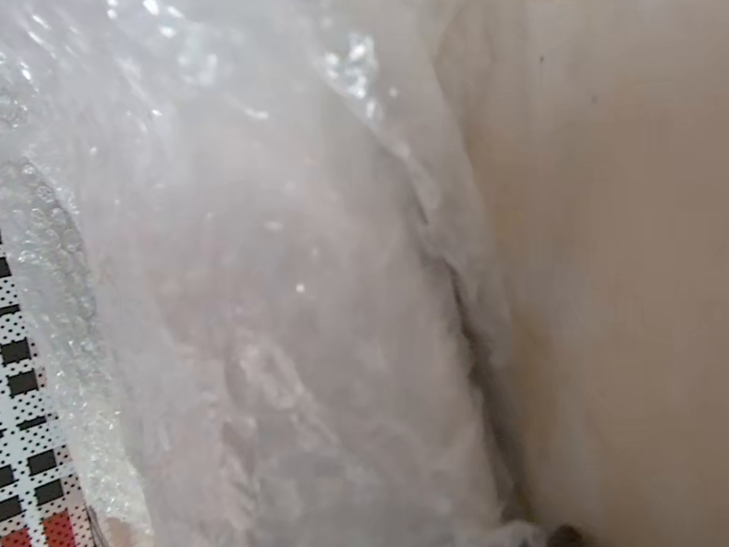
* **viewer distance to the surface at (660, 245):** 6.6 centimeters.
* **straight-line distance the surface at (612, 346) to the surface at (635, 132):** 2.6 centimeters.
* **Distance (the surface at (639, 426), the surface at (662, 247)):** 2.3 centimeters.
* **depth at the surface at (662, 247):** 6.6 centimeters.
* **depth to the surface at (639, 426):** 7.5 centimeters.
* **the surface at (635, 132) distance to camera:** 6.5 centimeters.
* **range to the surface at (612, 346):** 7.6 centimeters.
